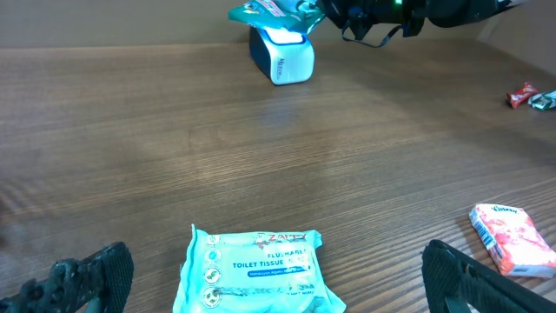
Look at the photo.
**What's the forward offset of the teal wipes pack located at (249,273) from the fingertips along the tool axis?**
8.6cm more.

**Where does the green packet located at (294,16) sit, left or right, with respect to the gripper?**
Right.

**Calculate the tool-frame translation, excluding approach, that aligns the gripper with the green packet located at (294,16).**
Move 2.4cm right and 7.7cm up.

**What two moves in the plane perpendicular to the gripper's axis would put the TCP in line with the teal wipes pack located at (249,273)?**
Move the gripper 2.2cm left and 10.5cm down.

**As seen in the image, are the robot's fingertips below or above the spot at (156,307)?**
The robot's fingertips appear above the spot at (156,307) in the image.

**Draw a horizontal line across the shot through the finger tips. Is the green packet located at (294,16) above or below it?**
In the shot, the green packet located at (294,16) is above the finger tips.

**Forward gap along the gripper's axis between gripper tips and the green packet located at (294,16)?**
42.9cm forward.

